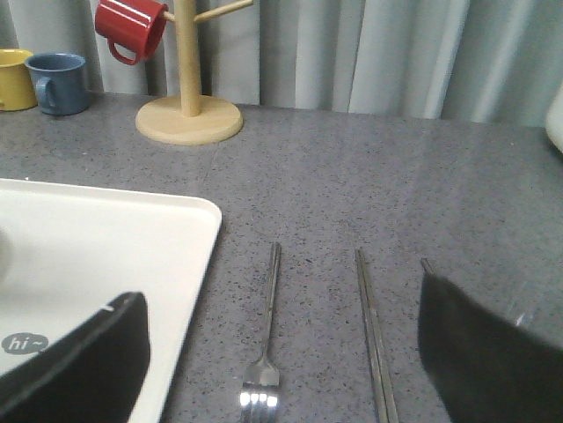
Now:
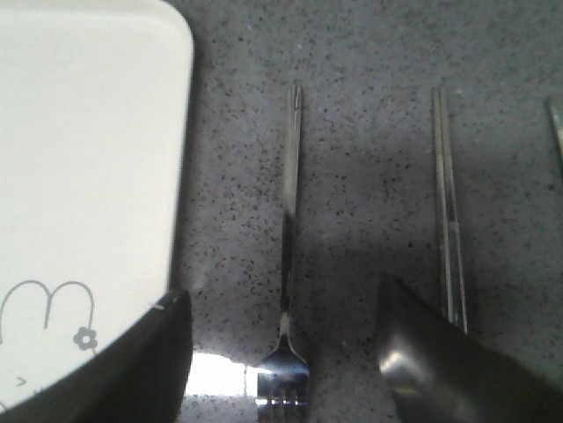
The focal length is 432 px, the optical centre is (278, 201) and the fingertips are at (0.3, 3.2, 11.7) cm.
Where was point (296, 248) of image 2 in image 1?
[273, 320]
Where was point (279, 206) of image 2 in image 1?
[263, 297]
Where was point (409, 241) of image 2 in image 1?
[346, 320]
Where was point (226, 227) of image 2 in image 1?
[228, 306]
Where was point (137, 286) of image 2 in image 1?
[164, 332]
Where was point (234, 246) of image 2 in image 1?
[232, 316]
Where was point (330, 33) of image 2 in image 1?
[297, 225]
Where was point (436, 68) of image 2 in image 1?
[357, 243]
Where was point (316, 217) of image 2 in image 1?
[287, 304]
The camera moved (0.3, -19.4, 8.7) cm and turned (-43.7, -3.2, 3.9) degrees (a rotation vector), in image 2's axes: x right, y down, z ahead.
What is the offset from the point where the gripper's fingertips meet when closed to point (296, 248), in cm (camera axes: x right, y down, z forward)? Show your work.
In image 1: (273, 320)
Lens distortion: small
Corrected for the turn = (273, 320) rotated by (43.7, 3.2, -3.9) degrees = (295, -32)
Shift in y = -32 − 248 = -280 px
Pixels from centre = -32 − 201 = -233 px
Depth = (focal length × move down − pixels from centre × move ahead) ÷ shift = (432 × (-19.4) − (-233) × 8.7) ÷ (-280) = (-8380.8 − (-2027.1)) ÷ (-280) = -6353.7 ÷ (-280) = 22.7 cm
Right of the camera = (x − centre x) × depth ÷ focal length = (296 − 278) × 22.7 ÷ 432 = 0.9 cm
Down from the camera = (y − centre y) × depth ÷ focal length = (248 − 201) × 22.7 ÷ 432 = 2.5 cm
Offset = (right, down, depth) − fingertips = (0.9, 2.5, 22.7) − (0.3, 3.2, 11.7) = (0.6, -0.7, 11.0) cm
Is that point where the fingertips would close? no
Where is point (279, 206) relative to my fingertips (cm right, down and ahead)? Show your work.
In image 1: (263, 297)
Lens distortion: small
Corrected for the turn = (263, 297) rotated by (43.7, 3.2, -3.9) degrees = (283, -60)
Shift in y = -60 − 206 = -266 px
Pixels from centre = -60 − 201 = -261 px
Depth = (focal length × move down − pixels from centre × move ahead) ÷ shift = (432 × (-19.4) − (-261) × 8.7) ÷ (-266) = (-8380.8 − (-2270.7)) ÷ (-266) = -6110.1 ÷ (-266) = 23.0 cm
Right of the camera = (x − centre x) × depth ÷ focal length = (279 − 278) × 23.0 ÷ 432 = 0.1 cm
Down from the camera = (y − centre y) × depth ÷ focal length = (206 − 201) × 23.0 ÷ 432 = 0.3 cm
Offset = (right, down, depth) − fingertips = (0.1, 0.3, 23.0) − (0.3, 3.2, 11.7) = (-0.2, -2.9, 11.3) cm
Is that point where the fingertips would close? no
